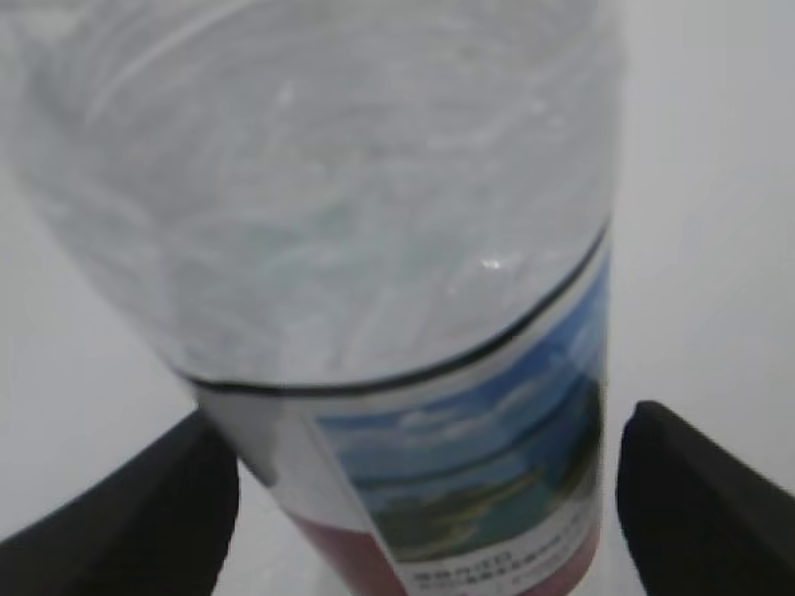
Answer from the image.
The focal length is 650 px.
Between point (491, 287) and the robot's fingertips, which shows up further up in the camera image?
point (491, 287)
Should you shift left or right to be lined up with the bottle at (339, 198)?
left
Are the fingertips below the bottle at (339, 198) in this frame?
yes
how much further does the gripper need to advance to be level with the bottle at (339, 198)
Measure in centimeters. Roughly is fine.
17
